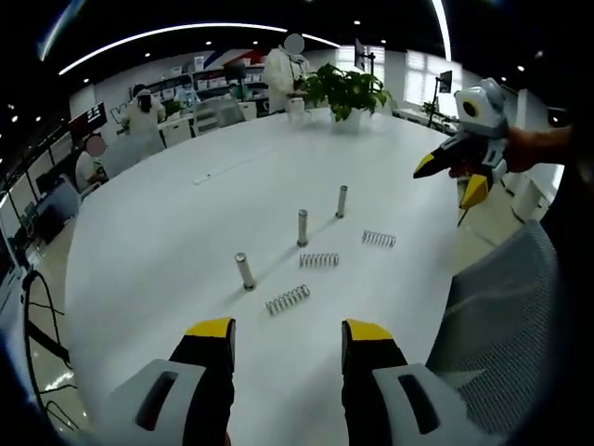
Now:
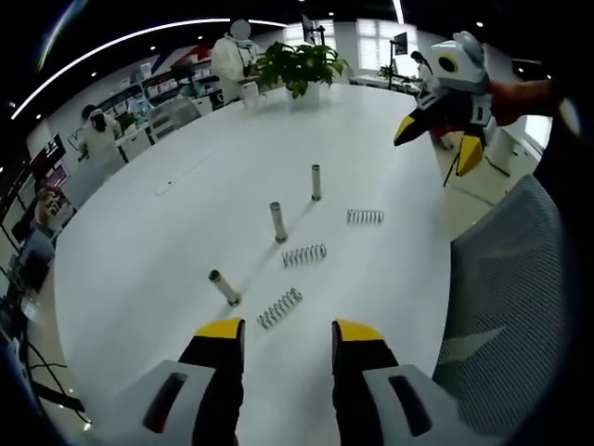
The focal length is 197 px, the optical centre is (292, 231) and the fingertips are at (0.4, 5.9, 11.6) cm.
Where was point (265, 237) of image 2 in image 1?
[288, 239]
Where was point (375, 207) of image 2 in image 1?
[389, 233]
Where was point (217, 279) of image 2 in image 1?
[242, 260]
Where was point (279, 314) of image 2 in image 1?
[287, 304]
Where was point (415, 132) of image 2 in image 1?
[433, 169]
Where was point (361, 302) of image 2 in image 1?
[363, 311]
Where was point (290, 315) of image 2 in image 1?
[297, 307]
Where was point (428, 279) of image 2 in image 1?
[424, 307]
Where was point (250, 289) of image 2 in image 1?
[266, 279]
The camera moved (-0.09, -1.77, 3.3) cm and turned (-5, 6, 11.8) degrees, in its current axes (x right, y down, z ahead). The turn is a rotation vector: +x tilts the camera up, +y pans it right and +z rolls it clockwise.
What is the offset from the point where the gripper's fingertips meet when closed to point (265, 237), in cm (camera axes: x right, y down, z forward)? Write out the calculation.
Match in image 1: (288, 239)
Lens distortion: small
Corrected for the turn = (288, 239) rotated by (5, -6, -11.8) degrees = (267, 225)
Disparity in y = 225 − 237 = -12 px
Pixels from centre = 225 − 231 = -6 px
Depth = (focal length × move down − pixels from centre × move ahead) / disparity = (197 × (-1.77) − (-6) × 3.3) / (-12) = (-348.69 − (-19.8)) / (-12) = -328.89 / (-12) = 27.4 cm
Right of the camera = (x − centre x) × depth / focal length = (265 − 292) × 27.4 / 197 = -3.8 cm
Down from the camera = (y − centre y) × depth / focal length = (237 − 231) × 27.4 / 197 = 0.8 cm
From the fingertips = (right, down, depth) − fingertips = (-3.8, 0.8, 27.4) − (0.4, 5.9, 11.6) = (-4.2, -5.1, 15.8) cm
Would the fingertips close on that exact spot? no
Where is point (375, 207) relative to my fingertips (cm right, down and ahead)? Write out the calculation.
Match in image 1: (389, 233)
Lens distortion: too large to triangulate
Depth by eye ≈ 28.2 cm
Right of the camera ≈ 12.8 cm
Down from the camera ≈ -3.7 cm
From the fingertips = (right, down, depth) − fingertips = (12.8, -3.7, 28.2) − (0.4, 5.9, 11.6) = (12.4, -9.6, 16.6) cm
Would the fingertips close on that exact spot? no
